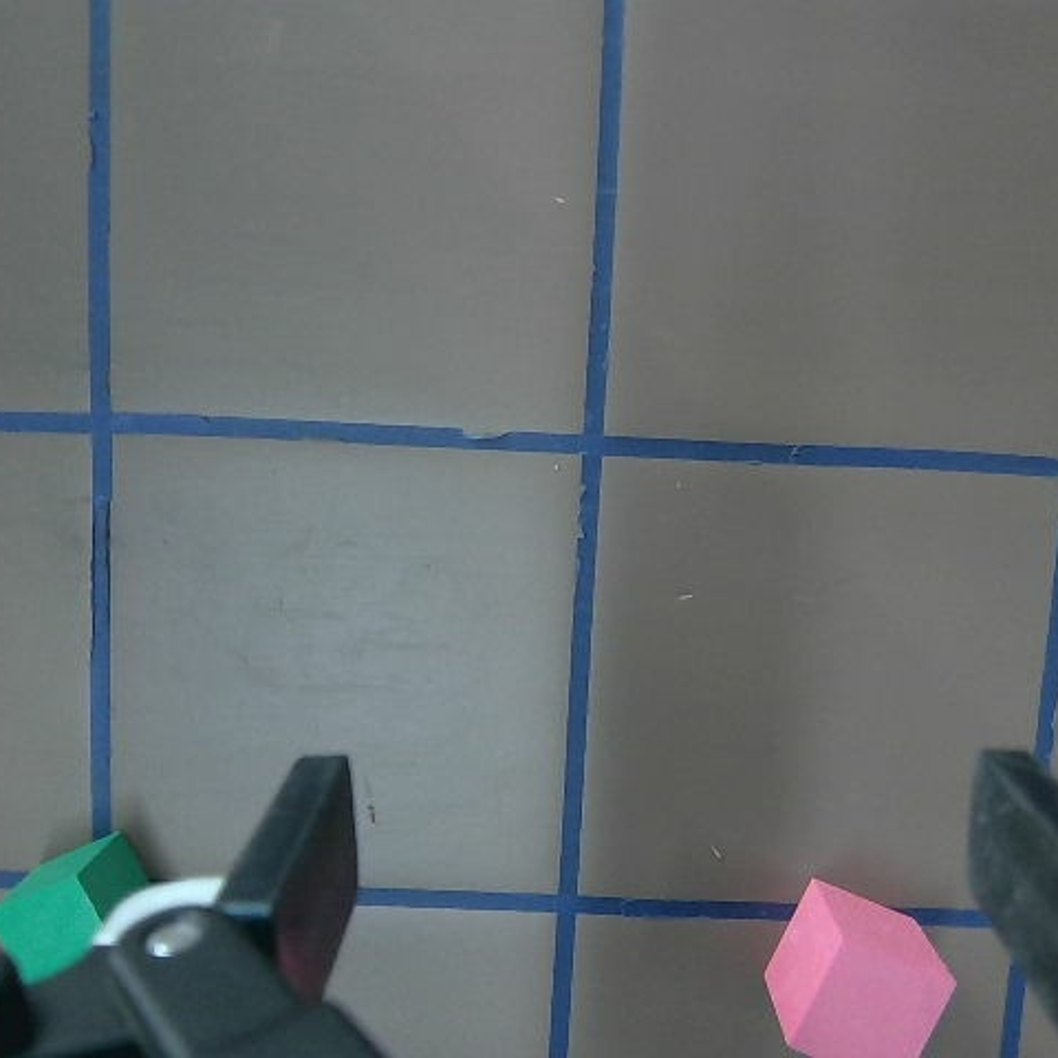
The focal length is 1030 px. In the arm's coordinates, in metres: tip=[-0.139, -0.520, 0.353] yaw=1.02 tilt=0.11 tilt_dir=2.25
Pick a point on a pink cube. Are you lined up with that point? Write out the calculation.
Pink cube: at (860, 981)
Going straight down, the gripper lands at: (600, 534)
Gap right in the image ≈ 0.115 m
Gap up in the image ≈ -0.203 m
Image right, in the arm's axes = (cos(yaw), sin(yaw)) = (cos(1.02), sin(1.02)) = (0.523, 0.852)
Image up, in the arm's axes = (-sin(yaw), cos(yaw)) = (-0.852, 0.523)
Move = gap right · image right + gap up · image up = 0.115 · (0.523, 0.852) + (-0.203) · (-0.852, 0.523) = (0.233, -0.008) m
Goal = tip + move = (-0.139, -0.520) + (0.233, -0.008) = (0.094, -0.528) m
Distance to move = √(0.233² + (-0.008)²) = 0.233 m
Lined up (within 0.02 m)? 0.233 ≥ 0.02, so no
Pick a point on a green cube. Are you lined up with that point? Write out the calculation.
Green cube: at (47, 920)
Going straight down, the gripper lands at: (600, 534)
Gap right in the image ≈ -0.257 m
Gap up in the image ≈ -0.167 m
Image right, in the arm's axes = (cos(yaw), sin(yaw)) = (cos(1.02), sin(1.02)) = (0.523, 0.852)
Image up, in the arm's axes = (-sin(yaw), cos(yaw)) = (-0.852, 0.523)
Move = gap right · image right + gap up · image up = -0.257 · (0.523, 0.852) + (-0.167) · (-0.852, 0.523) = (0.008, -0.306) m
Goal = tip + move = (-0.139, -0.520) + (0.008, -0.306) = (-0.131, -0.826) m
Distance to move = √(0.008² + (-0.306)²) = 0.306 m
Lined up (within 0.02 m)? 0.306 ≥ 0.02, so no
